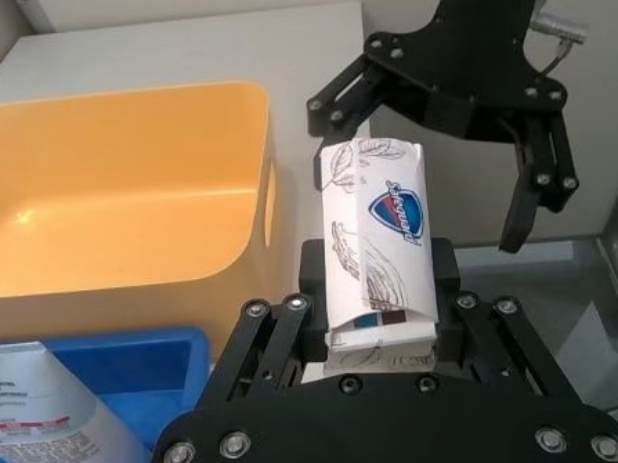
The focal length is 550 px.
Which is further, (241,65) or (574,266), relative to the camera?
(574,266)

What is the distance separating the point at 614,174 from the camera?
1110mm

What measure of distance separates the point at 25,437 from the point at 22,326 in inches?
3.96

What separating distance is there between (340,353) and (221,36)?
655mm

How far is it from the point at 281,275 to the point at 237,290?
110 mm

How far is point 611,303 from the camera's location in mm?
1322

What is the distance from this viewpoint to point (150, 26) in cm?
76.2

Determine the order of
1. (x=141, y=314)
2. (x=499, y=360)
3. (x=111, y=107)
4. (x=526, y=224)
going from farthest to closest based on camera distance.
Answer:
(x=111, y=107), (x=141, y=314), (x=526, y=224), (x=499, y=360)

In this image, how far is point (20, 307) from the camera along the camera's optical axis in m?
0.333

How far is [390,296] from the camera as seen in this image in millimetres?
145

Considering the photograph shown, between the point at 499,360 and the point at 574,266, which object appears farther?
the point at 574,266

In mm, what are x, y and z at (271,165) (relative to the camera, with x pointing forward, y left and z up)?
(426, 29, 52)

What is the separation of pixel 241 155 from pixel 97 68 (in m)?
0.342

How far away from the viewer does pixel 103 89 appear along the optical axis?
664mm

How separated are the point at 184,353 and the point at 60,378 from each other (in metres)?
0.117

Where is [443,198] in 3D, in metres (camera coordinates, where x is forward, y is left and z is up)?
(1.184, -0.297, 0.074)

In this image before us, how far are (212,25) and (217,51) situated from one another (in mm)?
74

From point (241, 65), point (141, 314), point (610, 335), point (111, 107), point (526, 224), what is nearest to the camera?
point (526, 224)

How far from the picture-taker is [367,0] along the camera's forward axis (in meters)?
0.738

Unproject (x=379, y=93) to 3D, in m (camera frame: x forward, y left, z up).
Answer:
(0.233, -0.031, 0.060)

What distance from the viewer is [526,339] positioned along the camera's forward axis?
0.459 ft

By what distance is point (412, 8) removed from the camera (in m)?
0.749

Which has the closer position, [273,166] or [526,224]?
[526,224]
